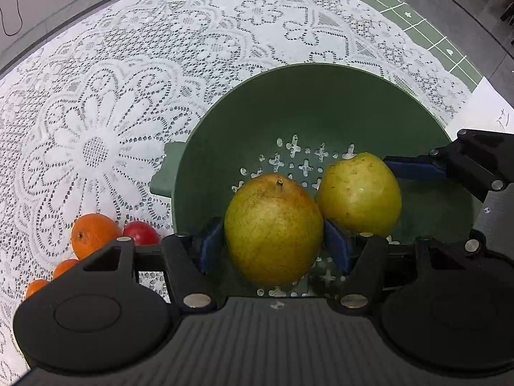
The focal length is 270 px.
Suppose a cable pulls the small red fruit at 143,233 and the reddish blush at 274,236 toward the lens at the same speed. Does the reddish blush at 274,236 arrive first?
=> Yes
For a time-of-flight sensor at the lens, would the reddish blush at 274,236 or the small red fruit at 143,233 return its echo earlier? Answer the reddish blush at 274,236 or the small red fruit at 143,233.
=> The reddish blush
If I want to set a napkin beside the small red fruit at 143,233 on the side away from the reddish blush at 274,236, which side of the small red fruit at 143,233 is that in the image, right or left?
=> Left
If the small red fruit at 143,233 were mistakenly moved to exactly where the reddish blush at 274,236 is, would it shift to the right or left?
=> Right
